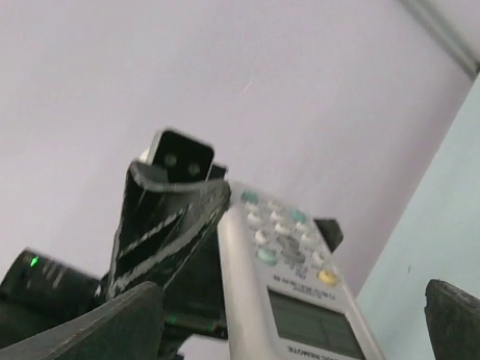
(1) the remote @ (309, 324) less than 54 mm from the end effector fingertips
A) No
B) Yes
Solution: B)
